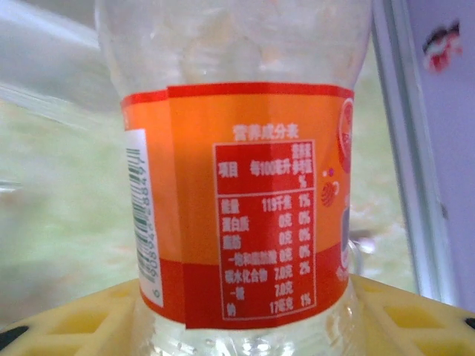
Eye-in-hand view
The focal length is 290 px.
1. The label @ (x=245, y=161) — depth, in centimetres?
About 6 centimetres.
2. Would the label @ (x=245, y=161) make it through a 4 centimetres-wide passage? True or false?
False.
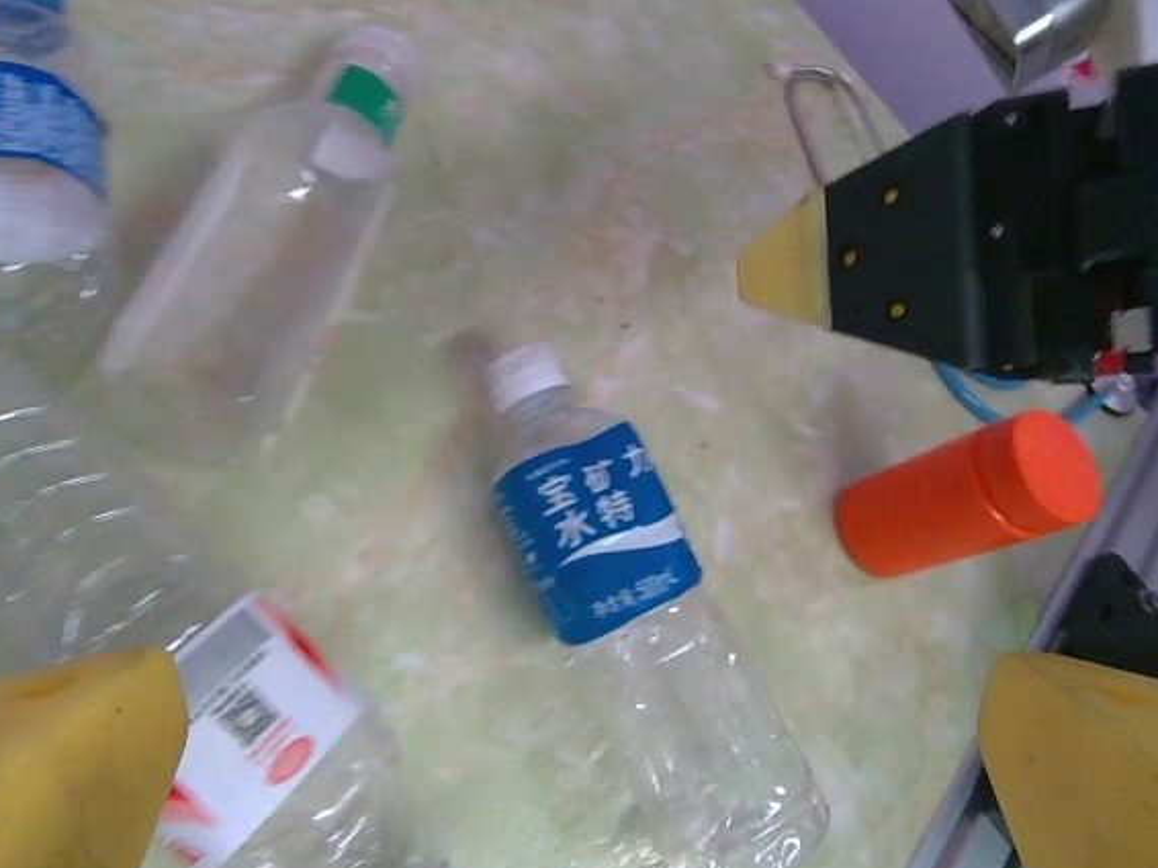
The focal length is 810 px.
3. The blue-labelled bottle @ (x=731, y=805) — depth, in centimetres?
About 28 centimetres.
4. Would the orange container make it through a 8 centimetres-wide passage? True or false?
True.
